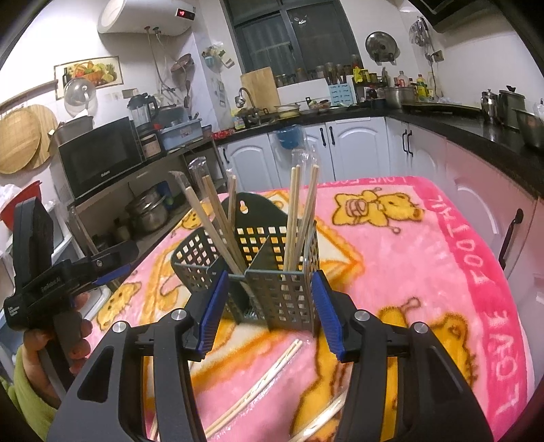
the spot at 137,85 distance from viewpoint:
111.9 centimeters
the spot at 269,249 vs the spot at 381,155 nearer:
The spot at 269,249
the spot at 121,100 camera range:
102.7 centimeters
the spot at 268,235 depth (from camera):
26.3 centimeters
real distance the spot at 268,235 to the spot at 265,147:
131.2 centimeters
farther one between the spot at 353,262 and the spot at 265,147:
The spot at 265,147
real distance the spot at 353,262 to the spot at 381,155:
119.7 centimeters
